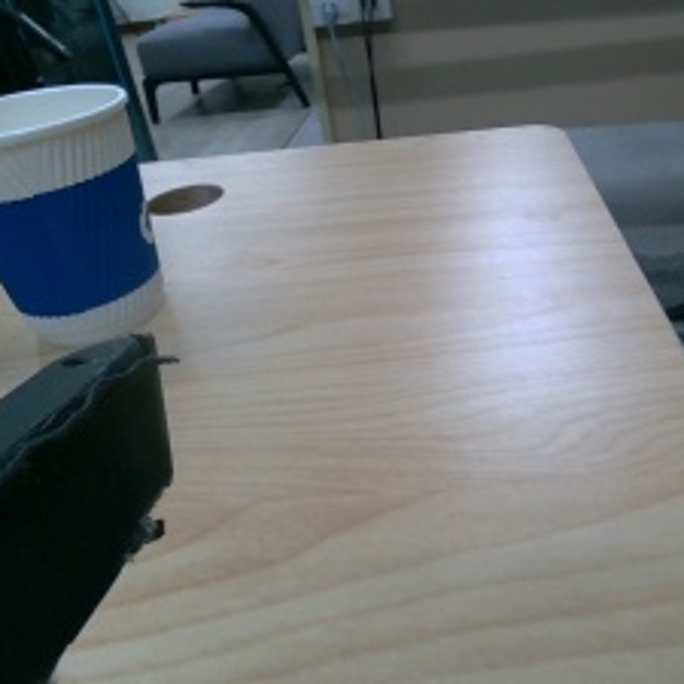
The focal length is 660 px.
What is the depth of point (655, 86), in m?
1.48
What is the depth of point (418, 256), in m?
0.32
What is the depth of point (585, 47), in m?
1.44
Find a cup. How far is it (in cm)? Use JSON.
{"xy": [44, 208], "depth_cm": 24.1}
